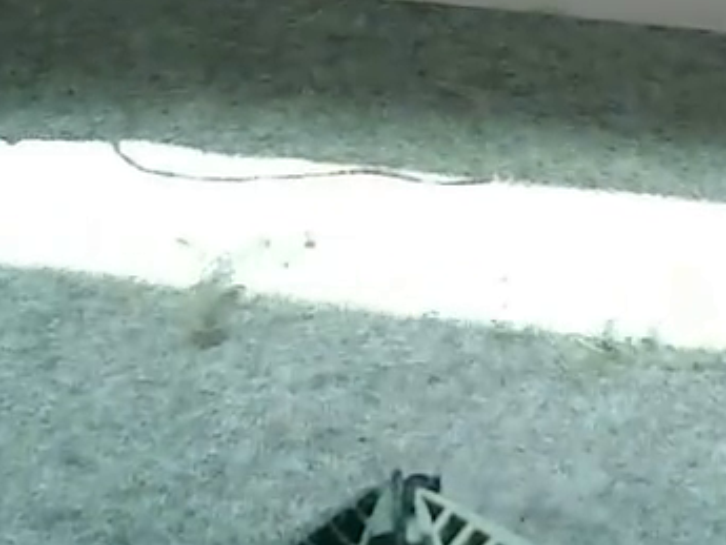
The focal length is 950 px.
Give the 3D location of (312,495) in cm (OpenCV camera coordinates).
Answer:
(-1.3, 5.7, 24.2)

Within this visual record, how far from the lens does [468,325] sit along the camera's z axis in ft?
0.95

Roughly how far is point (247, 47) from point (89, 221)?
4.87 inches

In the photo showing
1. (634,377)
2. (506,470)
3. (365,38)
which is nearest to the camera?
(506,470)

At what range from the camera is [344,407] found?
264mm

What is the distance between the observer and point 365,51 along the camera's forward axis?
41.1 cm

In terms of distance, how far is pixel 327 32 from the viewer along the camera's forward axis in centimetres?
42.2

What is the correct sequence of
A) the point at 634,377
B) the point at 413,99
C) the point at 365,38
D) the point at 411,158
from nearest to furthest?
1. the point at 634,377
2. the point at 411,158
3. the point at 413,99
4. the point at 365,38

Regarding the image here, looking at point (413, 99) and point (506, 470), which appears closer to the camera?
point (506, 470)

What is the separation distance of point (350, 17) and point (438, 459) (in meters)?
0.24

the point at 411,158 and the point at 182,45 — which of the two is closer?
the point at 411,158

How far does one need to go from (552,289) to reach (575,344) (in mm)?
25

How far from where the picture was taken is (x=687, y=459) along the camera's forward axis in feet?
0.82

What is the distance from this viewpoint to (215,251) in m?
0.31

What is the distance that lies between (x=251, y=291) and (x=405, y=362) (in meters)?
0.06

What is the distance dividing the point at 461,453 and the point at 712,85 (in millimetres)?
231

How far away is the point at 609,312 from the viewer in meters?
0.29

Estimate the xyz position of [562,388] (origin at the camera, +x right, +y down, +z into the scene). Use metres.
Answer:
(0.058, 0.033, 0.270)

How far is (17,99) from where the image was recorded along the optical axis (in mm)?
376

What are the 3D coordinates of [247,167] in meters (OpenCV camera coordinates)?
(-0.041, -0.037, 0.348)

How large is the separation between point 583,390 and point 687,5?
0.24m

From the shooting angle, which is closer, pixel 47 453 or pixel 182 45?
pixel 47 453

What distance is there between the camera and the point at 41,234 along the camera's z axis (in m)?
0.32
